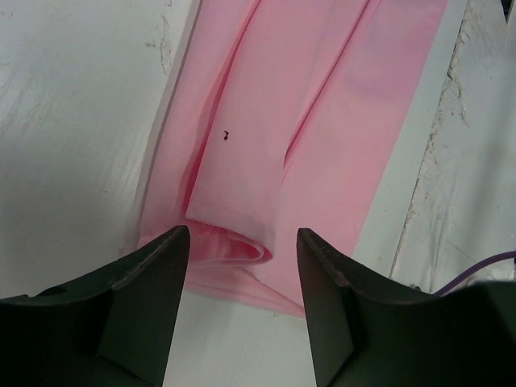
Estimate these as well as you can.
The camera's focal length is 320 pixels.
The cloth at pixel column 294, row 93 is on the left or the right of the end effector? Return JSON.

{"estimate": "right"}

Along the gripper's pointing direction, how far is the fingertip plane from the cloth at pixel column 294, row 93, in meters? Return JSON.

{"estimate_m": 0.11}

